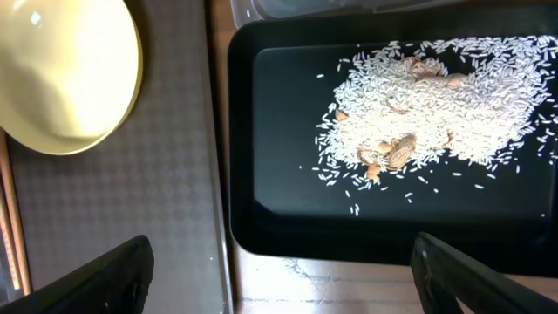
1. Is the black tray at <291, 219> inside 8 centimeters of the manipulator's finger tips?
no
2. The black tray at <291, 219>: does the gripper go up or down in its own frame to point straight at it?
down
